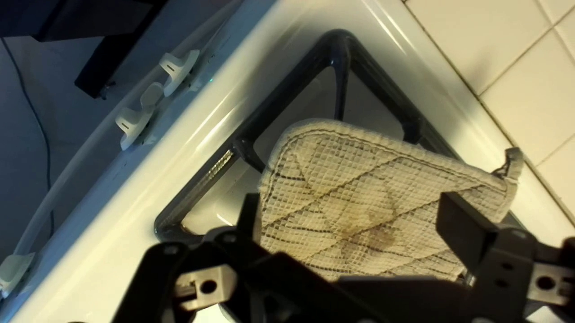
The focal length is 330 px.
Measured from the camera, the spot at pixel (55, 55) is 41.6 inches away.
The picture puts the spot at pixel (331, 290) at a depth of 3.3 inches.
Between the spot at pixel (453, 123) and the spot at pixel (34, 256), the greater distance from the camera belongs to the spot at pixel (34, 256).
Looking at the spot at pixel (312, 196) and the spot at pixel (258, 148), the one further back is the spot at pixel (258, 148).
